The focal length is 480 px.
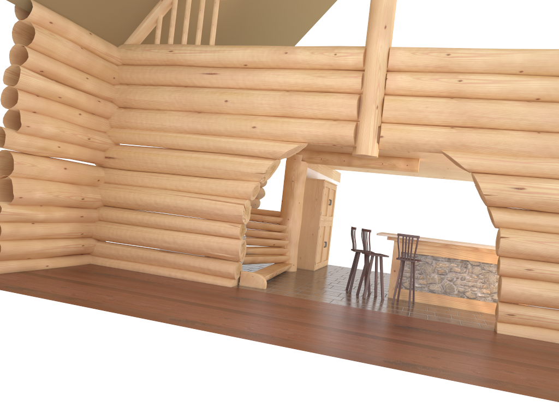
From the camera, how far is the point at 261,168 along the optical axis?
29.1 ft

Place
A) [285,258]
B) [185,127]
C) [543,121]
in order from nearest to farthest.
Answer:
1. [543,121]
2. [185,127]
3. [285,258]

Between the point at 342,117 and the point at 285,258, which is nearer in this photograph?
the point at 342,117

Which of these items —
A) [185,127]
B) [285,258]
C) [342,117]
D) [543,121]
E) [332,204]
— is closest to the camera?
[543,121]

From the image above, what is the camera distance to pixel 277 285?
9.62 m

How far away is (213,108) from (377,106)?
3067 millimetres

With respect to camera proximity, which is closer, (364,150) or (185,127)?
(364,150)

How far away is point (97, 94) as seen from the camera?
9.28 meters

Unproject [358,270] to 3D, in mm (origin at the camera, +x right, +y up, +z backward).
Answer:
(2272, -1753, -13942)

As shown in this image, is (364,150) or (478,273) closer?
(364,150)

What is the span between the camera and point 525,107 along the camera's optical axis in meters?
7.55

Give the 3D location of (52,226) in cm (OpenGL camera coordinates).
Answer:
(-405, -31, -865)

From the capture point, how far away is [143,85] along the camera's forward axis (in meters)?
9.65

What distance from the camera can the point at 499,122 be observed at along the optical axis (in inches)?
303

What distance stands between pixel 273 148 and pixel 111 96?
3555 millimetres

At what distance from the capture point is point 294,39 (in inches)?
579

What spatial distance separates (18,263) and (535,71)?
890cm

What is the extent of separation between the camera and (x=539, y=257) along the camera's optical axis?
7469 mm

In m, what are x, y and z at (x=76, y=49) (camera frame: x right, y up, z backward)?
(-3.60, 2.82, -8.56)

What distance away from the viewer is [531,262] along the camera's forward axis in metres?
7.50

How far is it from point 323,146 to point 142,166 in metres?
4.01

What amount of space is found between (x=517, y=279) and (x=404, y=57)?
159 inches

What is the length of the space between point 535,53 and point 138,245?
7.73 meters
